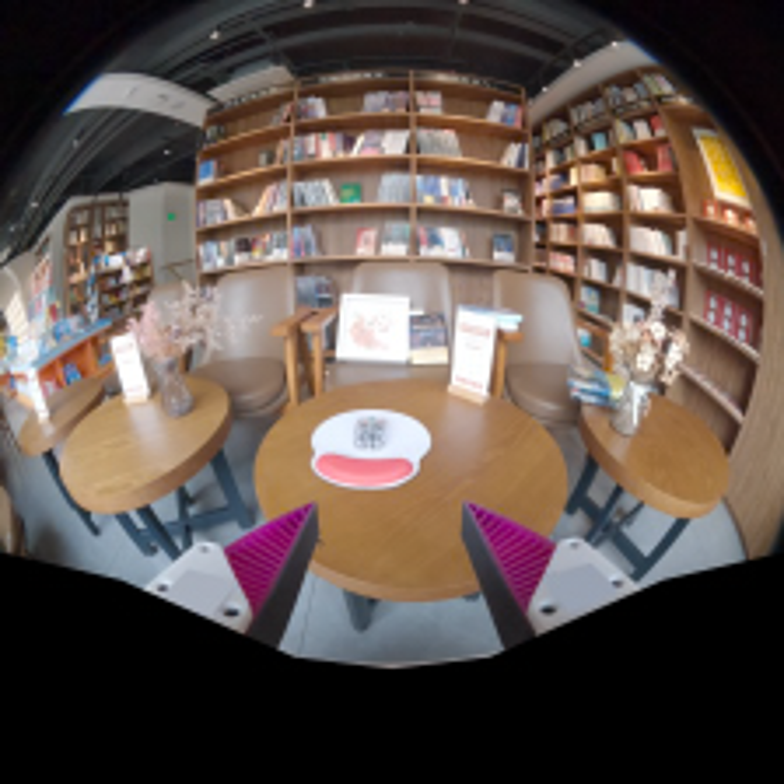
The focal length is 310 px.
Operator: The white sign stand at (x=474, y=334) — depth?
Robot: It's 71.5 cm away.
